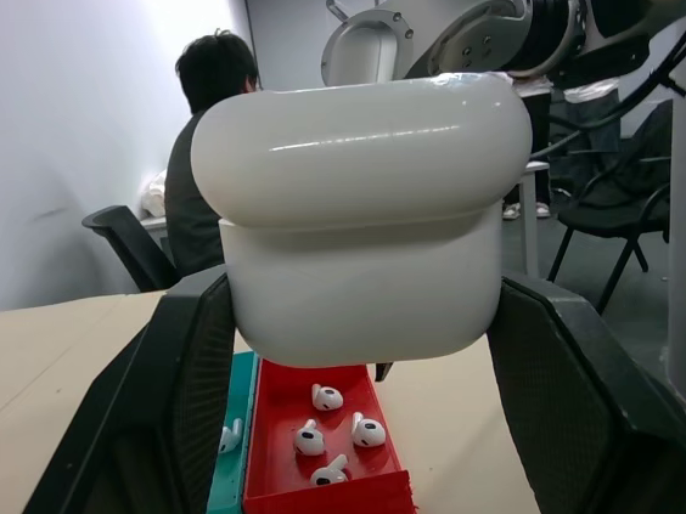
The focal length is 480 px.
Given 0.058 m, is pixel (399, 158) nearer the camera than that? No.
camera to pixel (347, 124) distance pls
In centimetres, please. Around 7.4 cm.
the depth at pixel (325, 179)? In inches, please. It's about 2.9 in away.
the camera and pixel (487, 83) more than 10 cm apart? No.
